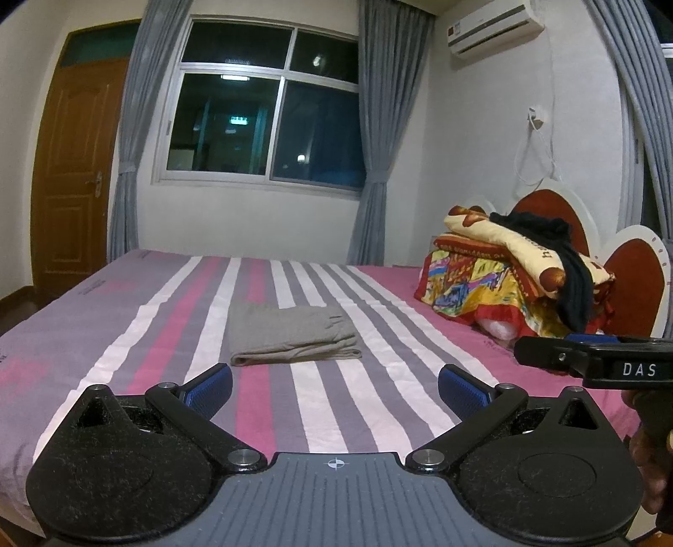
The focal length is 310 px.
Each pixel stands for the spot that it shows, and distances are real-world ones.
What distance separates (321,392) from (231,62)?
2443 millimetres

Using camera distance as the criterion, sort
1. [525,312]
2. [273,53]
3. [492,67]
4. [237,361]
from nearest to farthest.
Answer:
[237,361], [525,312], [492,67], [273,53]

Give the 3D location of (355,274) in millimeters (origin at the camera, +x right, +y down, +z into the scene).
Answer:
(106, -74, 1532)

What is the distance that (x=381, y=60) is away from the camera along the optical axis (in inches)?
78.61

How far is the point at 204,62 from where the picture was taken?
69.76 inches

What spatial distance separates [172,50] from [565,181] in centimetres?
265.9

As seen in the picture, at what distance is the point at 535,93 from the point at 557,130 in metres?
0.283

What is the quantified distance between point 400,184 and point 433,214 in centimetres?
39.6

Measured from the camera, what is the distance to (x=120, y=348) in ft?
1.823

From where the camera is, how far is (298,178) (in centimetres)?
228.1

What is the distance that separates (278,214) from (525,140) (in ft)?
5.785

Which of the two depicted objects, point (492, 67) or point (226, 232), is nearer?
point (492, 67)

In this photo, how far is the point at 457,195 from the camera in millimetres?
1995

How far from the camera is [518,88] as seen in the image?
1301mm

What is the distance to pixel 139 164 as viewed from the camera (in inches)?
70.95

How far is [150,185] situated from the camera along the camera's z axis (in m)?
1.912

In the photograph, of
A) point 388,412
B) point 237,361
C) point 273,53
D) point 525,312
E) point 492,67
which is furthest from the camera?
point 273,53

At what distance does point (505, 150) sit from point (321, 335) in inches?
63.01

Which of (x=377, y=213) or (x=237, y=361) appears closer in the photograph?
(x=237, y=361)

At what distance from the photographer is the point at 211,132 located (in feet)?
6.537

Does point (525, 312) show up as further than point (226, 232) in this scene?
No

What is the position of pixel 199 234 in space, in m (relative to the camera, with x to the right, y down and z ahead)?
(-0.987, -0.404, 2.125)

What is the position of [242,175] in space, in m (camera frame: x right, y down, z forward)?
(-0.681, -0.841, 2.141)
